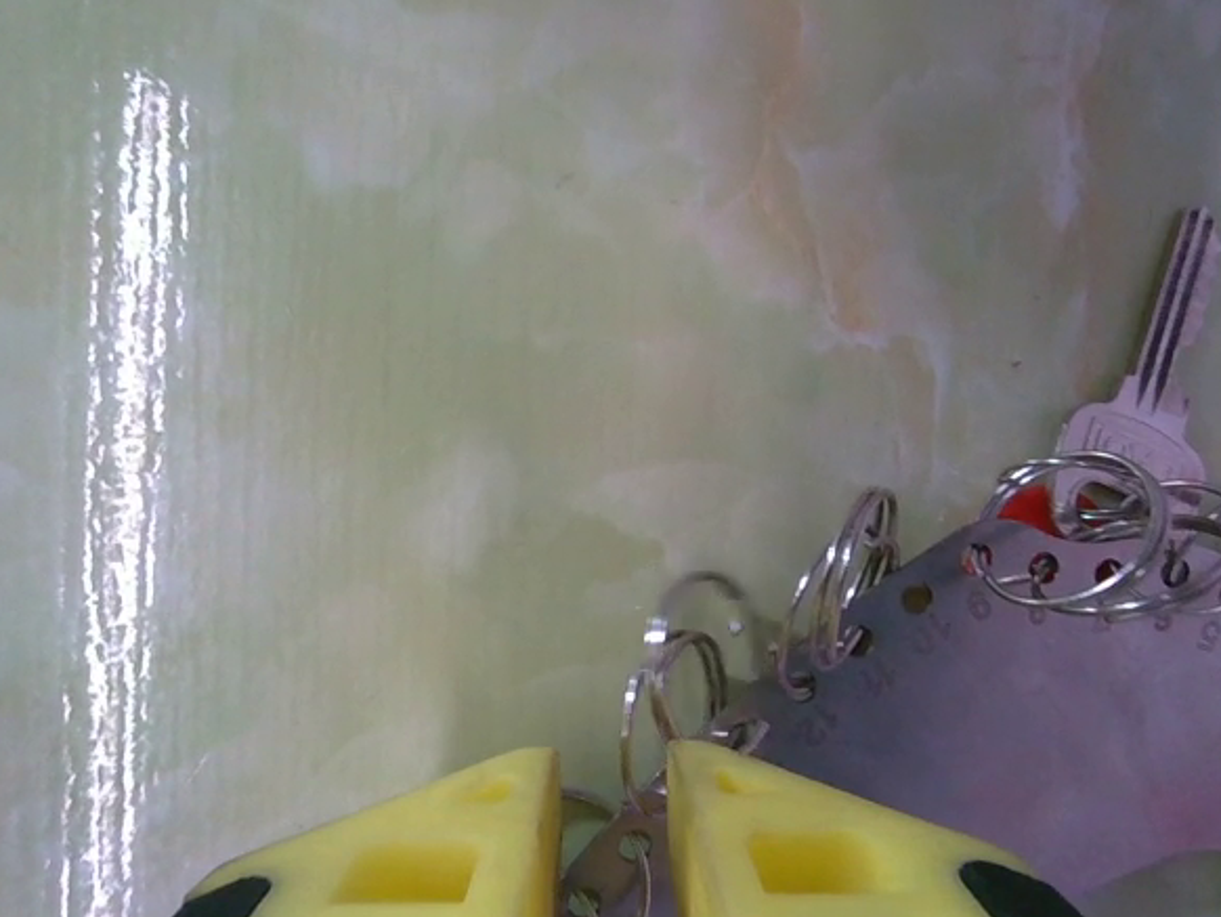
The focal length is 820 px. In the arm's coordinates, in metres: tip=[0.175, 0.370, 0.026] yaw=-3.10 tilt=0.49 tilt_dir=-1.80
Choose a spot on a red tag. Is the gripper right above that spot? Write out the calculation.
Red tag: pixel (1035, 508)
Spot straight below the gripper: (598, 745)
Offset right in the picture ≈ 0.059 m
Offset up in the picture ≈ 0.030 m
Picture right, in the arm's axes = (cos(yaw), sin(yaw)) = (cos(-3.10), sin(-3.10)) = (-0.999, -0.042)
Picture up, in the arm's axes = (-sin(yaw), cos(yaw)) = (0.042, -0.999)
Move = offset right × picture right + offset up × picture up = 0.059 × (-0.999, -0.042) + 0.030 × (0.042, -0.999) = (-0.058, -0.032) m
Goal = tip + move = (0.175, 0.370) + (-0.058, -0.032) = (0.117, 0.338) m
Length of the move = √((-0.058)² + (-0.032)²) = 0.066 m
Lined up (within 0.02 m)? 0.066 ≥ 0.02, so no
